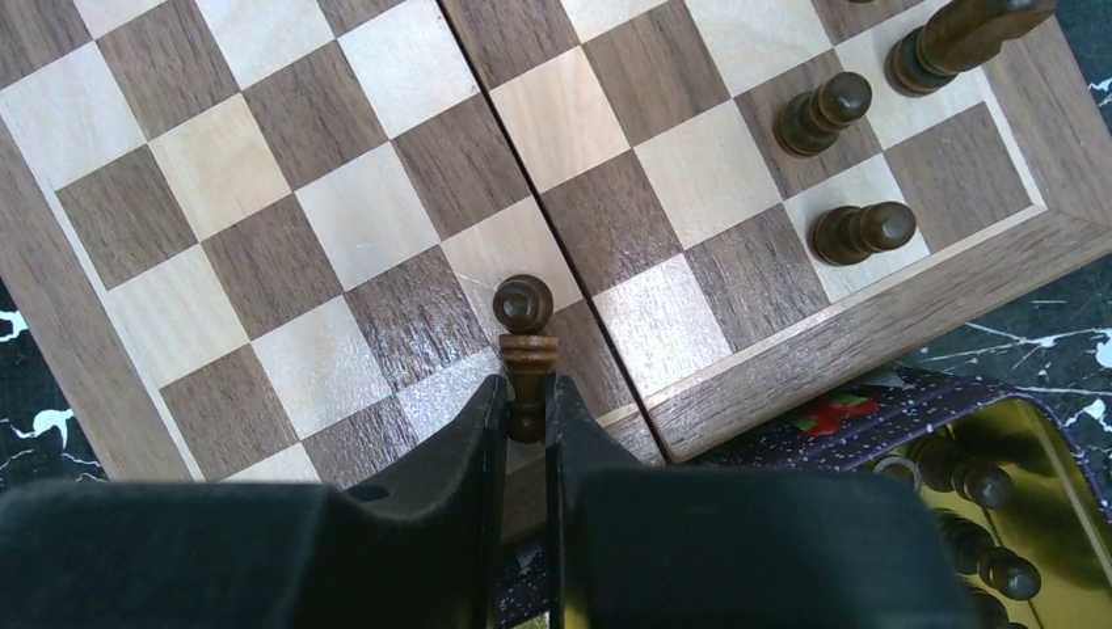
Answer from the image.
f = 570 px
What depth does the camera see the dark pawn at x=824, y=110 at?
12.8 centimetres
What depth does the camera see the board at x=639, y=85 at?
15.0 centimetres
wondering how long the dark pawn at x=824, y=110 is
2.6 centimetres
